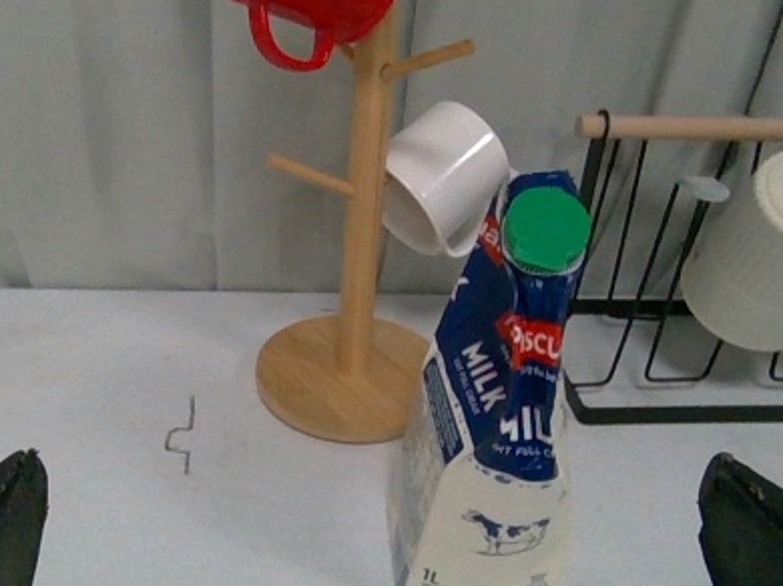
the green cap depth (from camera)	29 cm
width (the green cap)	3 cm
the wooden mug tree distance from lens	51 cm
